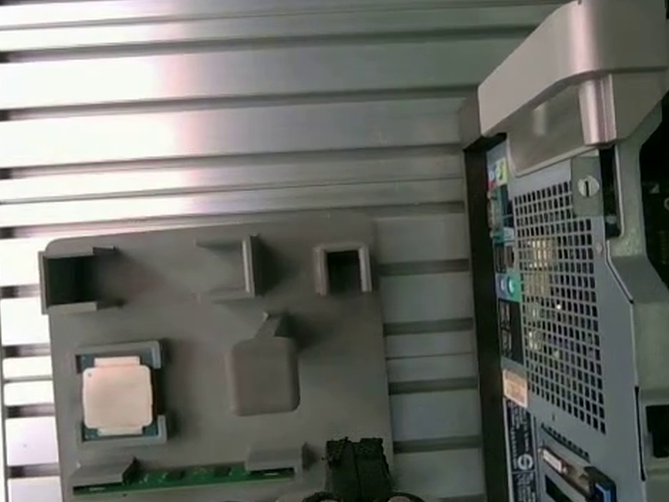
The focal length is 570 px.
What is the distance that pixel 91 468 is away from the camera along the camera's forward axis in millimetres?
354

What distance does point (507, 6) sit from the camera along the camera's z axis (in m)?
0.385

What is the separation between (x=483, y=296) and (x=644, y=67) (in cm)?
18.0

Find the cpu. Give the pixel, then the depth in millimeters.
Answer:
(118, 393), 348 millimeters

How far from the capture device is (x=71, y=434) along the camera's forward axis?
36.0 cm

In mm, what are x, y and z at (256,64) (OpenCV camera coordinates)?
(-52, -126, 377)

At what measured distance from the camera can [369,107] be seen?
0.380 meters

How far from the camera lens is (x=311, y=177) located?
37.8cm

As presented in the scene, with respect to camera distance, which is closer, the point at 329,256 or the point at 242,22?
the point at 329,256

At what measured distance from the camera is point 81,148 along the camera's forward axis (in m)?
0.371

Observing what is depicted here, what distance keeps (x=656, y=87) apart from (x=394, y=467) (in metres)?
0.273

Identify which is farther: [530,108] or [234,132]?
[234,132]

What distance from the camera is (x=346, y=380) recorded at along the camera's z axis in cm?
37.1

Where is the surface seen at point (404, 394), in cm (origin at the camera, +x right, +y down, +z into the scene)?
(4.6, 9.5, 37.8)

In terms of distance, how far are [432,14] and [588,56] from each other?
0.621 ft

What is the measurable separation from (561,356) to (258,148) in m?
0.224

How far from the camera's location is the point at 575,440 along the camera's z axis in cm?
26.8

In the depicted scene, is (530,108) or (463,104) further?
(463,104)
